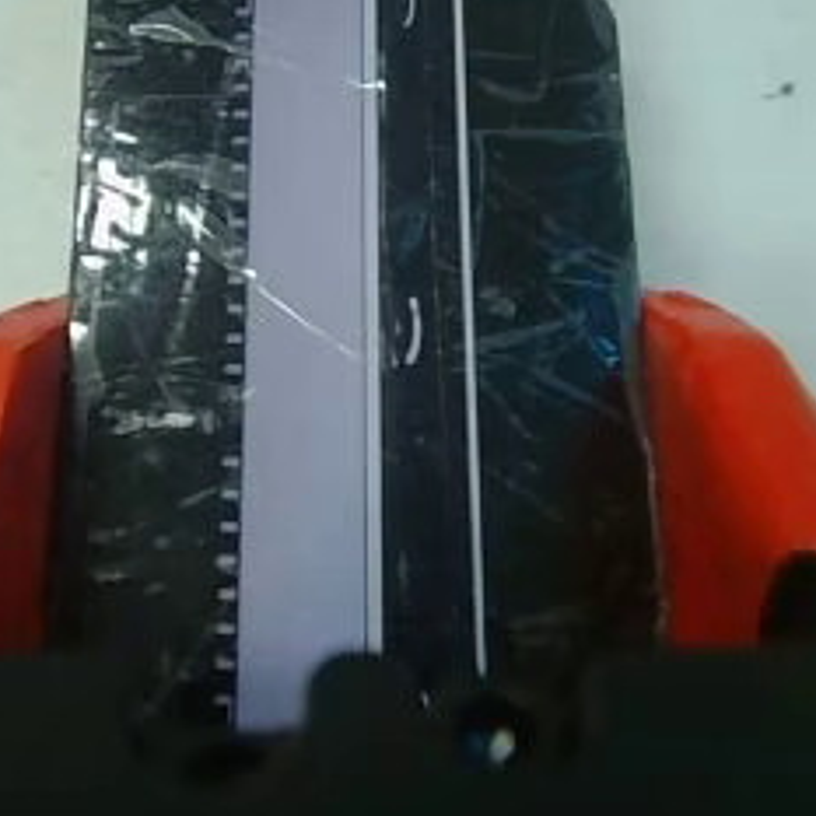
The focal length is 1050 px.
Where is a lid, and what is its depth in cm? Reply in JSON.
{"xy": [355, 64], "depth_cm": 11.3}
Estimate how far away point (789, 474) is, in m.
0.09
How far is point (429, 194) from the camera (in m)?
0.11
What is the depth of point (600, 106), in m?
0.11
